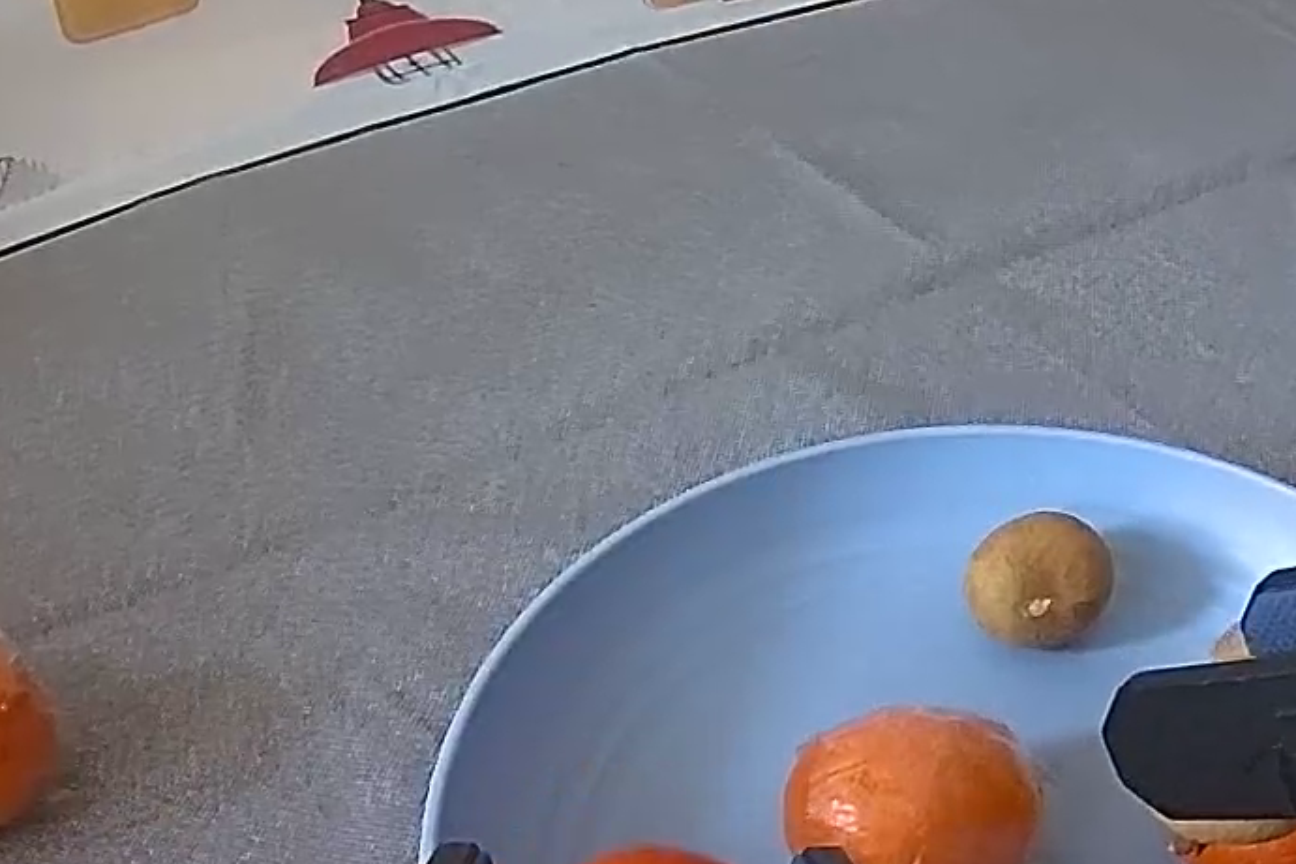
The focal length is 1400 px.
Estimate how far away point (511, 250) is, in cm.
41.3
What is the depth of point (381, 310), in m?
0.39
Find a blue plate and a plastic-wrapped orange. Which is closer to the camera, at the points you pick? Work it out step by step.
Blue plate: pixel (784, 598), depth: about 27.6 cm
Plastic-wrapped orange: pixel (931, 801), depth: about 20.7 cm
Depths: 20.7 < 27.6
Answer: plastic-wrapped orange
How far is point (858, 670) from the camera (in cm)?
26.6
